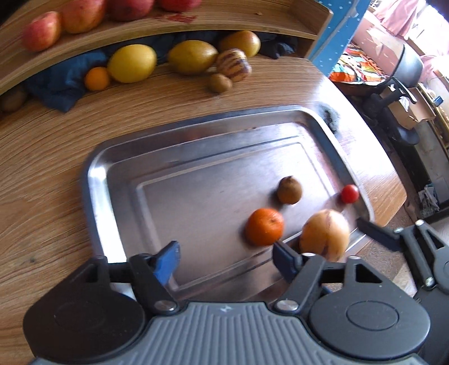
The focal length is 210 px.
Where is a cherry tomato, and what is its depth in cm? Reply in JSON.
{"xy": [349, 193], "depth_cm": 22.1}
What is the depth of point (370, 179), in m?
0.26
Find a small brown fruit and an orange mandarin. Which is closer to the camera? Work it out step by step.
Small brown fruit: pixel (289, 190), depth ≈ 19.5 cm
Orange mandarin: pixel (265, 227), depth ≈ 16.9 cm
Depths: 16.9 < 19.5
Closer: orange mandarin
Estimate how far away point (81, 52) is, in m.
0.17
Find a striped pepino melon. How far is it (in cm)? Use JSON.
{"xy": [323, 234], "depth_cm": 15.7}
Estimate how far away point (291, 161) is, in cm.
23.6
